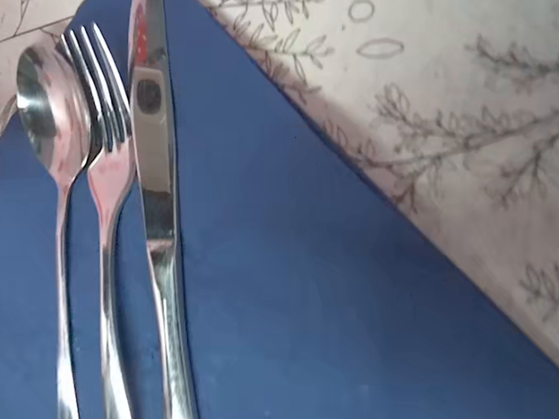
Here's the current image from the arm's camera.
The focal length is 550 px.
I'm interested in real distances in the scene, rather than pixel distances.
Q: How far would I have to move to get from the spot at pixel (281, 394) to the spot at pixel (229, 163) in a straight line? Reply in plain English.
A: My estimate is 2.6 in.
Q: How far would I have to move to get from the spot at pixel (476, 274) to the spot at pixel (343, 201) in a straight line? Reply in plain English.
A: My estimate is 1.4 in.
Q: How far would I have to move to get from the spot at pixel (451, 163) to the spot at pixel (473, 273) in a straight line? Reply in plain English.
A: My estimate is 1.0 in.
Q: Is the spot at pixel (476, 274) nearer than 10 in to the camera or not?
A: yes
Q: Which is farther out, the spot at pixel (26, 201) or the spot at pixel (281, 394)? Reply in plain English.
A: The spot at pixel (26, 201).
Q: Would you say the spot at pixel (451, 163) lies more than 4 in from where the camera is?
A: yes
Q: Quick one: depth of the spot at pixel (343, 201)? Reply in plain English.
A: Roughly 6.2 in from the viewpoint.
